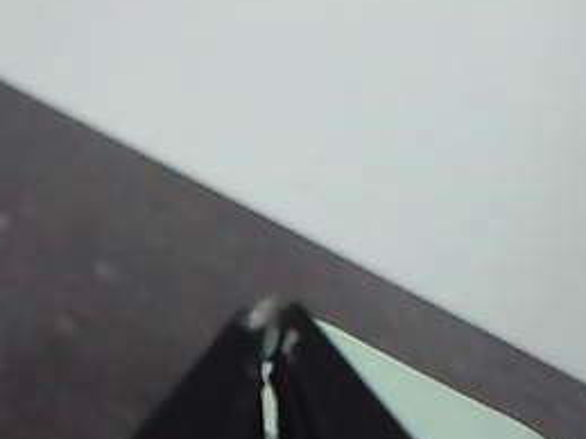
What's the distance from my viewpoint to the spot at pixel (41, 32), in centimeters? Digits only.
71.8
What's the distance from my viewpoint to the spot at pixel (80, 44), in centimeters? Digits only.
72.5
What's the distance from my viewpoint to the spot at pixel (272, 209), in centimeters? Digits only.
80.2
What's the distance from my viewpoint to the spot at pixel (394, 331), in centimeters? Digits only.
75.3
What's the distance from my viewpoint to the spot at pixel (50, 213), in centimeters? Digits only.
60.3
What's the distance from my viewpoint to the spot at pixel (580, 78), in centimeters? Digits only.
78.3
